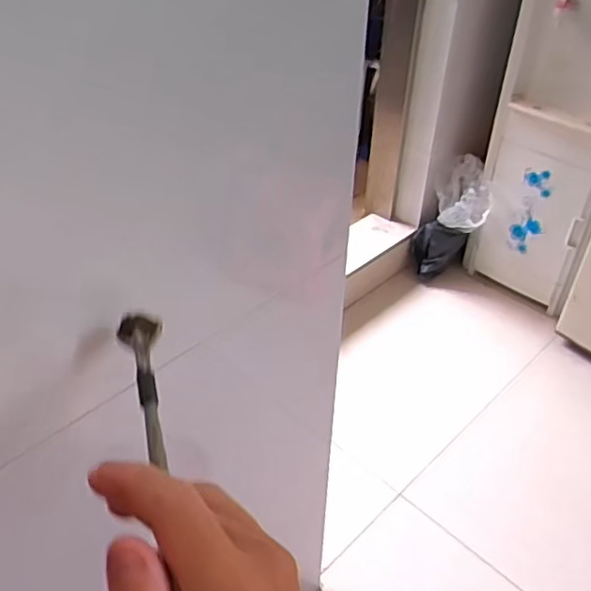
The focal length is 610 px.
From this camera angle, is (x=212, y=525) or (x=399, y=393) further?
(x=399, y=393)

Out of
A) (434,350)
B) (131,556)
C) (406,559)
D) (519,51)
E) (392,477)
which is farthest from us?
(434,350)

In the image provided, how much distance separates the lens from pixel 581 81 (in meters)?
1.028

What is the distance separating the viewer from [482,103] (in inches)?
47.12

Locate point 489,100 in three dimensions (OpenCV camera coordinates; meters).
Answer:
(0.374, -0.377, 1.186)

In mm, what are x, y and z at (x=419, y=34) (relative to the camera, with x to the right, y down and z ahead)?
(231, -485, 1146)

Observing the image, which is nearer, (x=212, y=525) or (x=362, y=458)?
(x=212, y=525)

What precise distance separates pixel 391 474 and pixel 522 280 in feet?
2.023

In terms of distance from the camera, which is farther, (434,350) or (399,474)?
(434,350)

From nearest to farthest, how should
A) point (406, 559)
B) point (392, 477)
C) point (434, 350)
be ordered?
point (406, 559), point (392, 477), point (434, 350)

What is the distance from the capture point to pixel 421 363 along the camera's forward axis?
126.3 centimetres

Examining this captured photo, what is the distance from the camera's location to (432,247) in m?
1.321

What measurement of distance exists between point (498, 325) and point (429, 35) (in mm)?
587

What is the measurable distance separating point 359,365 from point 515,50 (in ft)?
2.189

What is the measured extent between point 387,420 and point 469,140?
592 mm

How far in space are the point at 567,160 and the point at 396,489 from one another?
66.4 cm

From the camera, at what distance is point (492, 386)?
3.738 ft

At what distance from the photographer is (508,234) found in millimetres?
1244

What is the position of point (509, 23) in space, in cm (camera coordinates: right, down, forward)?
(37.8, -48.1, 108.9)

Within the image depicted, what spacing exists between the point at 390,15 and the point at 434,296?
58.4 centimetres

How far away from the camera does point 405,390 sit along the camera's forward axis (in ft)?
3.982

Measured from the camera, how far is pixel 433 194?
4.263ft

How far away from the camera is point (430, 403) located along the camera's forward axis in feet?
3.811
